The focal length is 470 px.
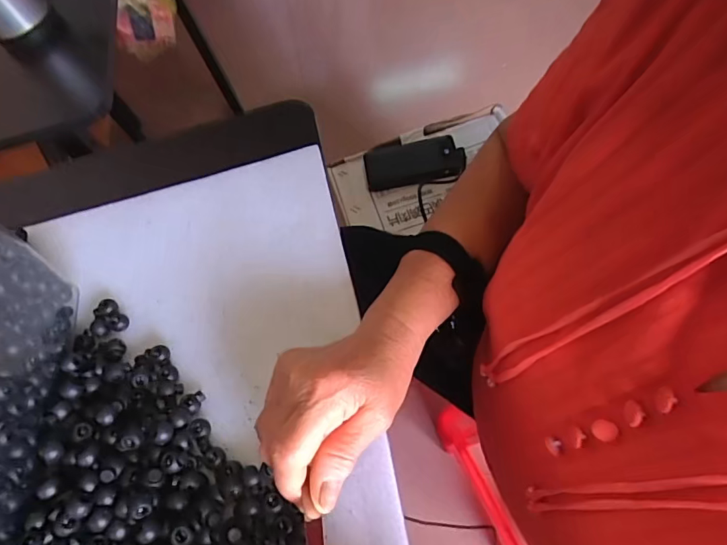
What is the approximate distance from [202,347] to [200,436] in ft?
0.238

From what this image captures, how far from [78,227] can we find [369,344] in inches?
13.09

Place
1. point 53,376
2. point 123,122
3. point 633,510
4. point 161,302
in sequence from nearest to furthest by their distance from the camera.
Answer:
1. point 633,510
2. point 53,376
3. point 161,302
4. point 123,122

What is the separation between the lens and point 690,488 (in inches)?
8.34

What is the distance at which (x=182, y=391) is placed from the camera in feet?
1.220

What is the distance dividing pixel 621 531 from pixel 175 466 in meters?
0.275

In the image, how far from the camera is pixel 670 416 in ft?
0.721

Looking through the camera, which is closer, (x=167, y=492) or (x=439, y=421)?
(x=167, y=492)

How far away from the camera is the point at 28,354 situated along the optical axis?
1.136 feet

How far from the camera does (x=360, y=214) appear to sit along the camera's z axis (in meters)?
0.790

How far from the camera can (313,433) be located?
27.3 centimetres

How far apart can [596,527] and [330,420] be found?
0.157 meters

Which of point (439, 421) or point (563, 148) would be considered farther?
point (439, 421)

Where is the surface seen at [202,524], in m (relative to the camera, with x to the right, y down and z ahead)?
(-0.106, 0.165, 0.310)

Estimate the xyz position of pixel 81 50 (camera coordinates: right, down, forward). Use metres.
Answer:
(-0.399, -0.314, 0.670)

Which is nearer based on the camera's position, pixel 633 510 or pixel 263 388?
pixel 633 510

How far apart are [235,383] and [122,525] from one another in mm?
116

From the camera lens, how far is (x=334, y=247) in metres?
0.417

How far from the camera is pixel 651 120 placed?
0.721 feet

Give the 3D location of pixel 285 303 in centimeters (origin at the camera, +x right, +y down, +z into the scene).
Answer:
(-6.6, 2.6, 40.1)

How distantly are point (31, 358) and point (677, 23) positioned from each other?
0.440 m

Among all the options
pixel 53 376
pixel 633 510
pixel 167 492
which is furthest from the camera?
pixel 53 376

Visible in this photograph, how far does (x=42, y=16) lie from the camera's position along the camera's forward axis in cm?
62.3
